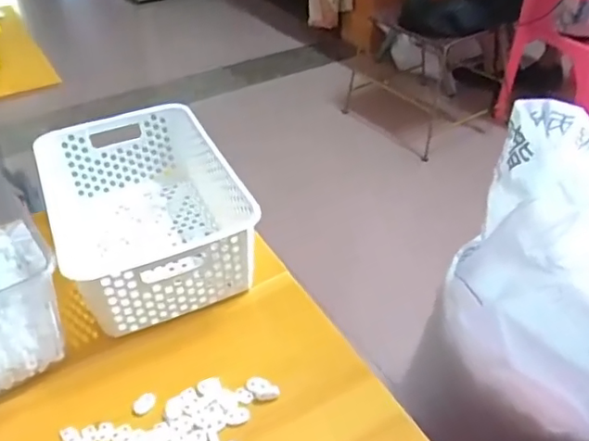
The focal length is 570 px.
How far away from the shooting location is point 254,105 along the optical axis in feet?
7.169

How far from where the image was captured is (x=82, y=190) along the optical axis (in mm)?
793

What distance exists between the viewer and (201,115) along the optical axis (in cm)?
229.8

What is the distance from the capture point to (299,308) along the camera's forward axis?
634 mm

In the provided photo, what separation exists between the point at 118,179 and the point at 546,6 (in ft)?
4.650

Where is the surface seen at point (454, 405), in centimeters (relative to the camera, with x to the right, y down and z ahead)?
(26.8, 31.0, 94.8)

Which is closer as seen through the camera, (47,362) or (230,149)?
(47,362)

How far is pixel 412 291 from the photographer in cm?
194.6

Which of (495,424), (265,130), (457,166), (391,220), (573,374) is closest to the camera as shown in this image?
(573,374)

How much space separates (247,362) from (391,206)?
1.387 metres

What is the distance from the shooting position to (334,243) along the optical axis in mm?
2179

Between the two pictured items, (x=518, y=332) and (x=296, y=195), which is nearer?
(x=518, y=332)

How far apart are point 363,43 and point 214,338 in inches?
78.82

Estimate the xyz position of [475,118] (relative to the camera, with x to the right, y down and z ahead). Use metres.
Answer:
(0.528, -0.300, 1.655)

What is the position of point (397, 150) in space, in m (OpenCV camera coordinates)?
(0.334, -0.227, 1.837)

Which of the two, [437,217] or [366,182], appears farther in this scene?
[366,182]

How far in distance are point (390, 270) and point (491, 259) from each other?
1340mm

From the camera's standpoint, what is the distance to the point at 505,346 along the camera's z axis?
715mm

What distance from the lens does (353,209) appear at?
2075mm

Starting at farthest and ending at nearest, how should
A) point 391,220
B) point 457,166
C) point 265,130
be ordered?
point 265,130 > point 391,220 > point 457,166

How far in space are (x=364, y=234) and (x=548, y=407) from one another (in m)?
1.370

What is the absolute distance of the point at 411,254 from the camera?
6.274 feet

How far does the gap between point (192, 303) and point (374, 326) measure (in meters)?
1.559
